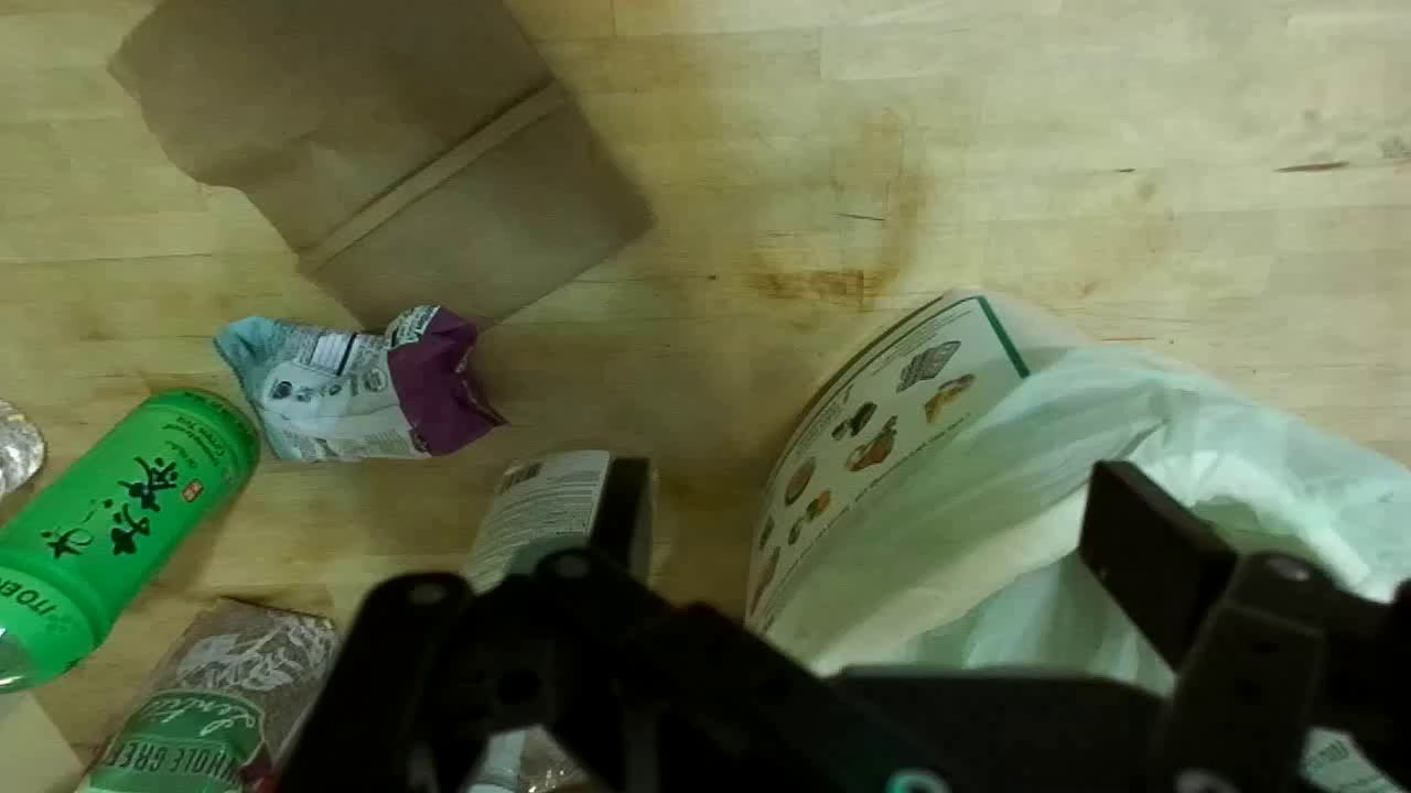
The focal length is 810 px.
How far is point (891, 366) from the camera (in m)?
0.395
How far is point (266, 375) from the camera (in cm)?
40.2
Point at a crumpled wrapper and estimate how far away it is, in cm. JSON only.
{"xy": [343, 390], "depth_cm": 39.5}
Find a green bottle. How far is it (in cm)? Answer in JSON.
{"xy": [121, 540], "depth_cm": 37.7}
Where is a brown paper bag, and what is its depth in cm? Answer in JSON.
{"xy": [375, 144], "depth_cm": 38.3}
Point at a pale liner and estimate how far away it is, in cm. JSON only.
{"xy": [1246, 441], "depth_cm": 24.2}
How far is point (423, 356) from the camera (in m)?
0.392
